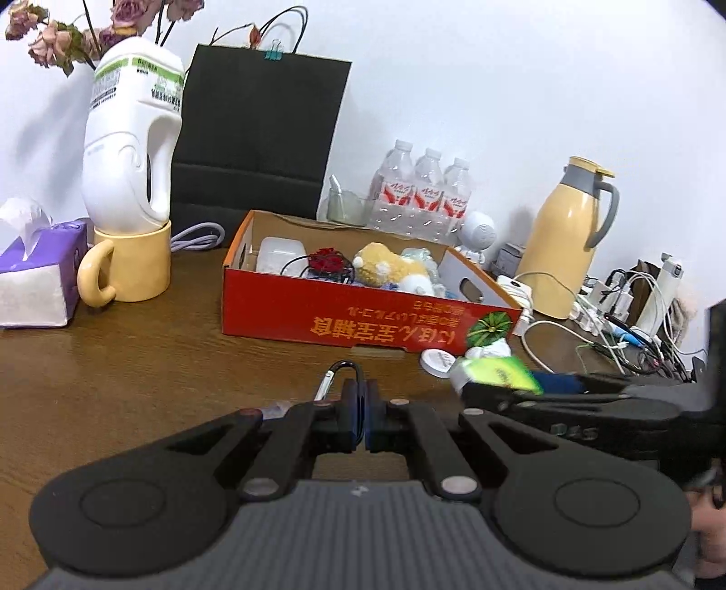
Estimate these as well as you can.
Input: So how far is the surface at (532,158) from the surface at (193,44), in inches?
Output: 29.2
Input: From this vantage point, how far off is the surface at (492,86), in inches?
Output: 22.0
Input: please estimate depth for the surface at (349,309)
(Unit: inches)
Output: 12.4
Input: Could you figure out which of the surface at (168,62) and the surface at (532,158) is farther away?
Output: surface at (532,158)
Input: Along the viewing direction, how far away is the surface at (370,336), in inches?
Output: 13.3
